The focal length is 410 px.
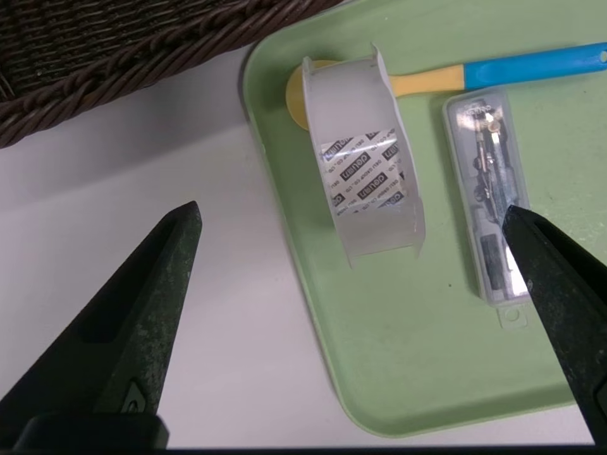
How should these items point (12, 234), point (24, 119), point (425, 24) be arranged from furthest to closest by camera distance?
point (12, 234) > point (425, 24) > point (24, 119)

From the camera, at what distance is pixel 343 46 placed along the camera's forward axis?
0.25 meters

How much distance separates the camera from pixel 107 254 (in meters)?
0.30

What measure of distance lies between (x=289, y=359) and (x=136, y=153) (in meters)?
0.17

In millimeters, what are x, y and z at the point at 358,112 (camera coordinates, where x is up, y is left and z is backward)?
(43, -21, -153)

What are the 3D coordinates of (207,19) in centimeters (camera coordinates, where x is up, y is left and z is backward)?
(8.4, 3.9, -16.5)

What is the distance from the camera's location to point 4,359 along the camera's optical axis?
0.33 metres

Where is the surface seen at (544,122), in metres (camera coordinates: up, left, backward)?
(0.061, -0.141, -0.231)

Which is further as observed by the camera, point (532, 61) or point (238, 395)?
point (238, 395)

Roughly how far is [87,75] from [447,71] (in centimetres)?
18.3

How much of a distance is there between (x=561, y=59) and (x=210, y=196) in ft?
0.73

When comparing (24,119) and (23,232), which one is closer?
(24,119)

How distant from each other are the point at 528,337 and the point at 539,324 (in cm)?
1.0

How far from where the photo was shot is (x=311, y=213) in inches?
10.35

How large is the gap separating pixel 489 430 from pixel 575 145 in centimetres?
18.5

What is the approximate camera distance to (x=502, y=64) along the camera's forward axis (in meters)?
0.22

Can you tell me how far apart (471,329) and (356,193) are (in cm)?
14.7

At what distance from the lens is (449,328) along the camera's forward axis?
10.02 inches

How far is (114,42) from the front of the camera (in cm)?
26.6

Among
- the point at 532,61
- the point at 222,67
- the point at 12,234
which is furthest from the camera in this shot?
the point at 12,234

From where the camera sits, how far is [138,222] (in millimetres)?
290

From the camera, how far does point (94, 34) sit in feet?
0.87

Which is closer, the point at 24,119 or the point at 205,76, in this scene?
the point at 24,119
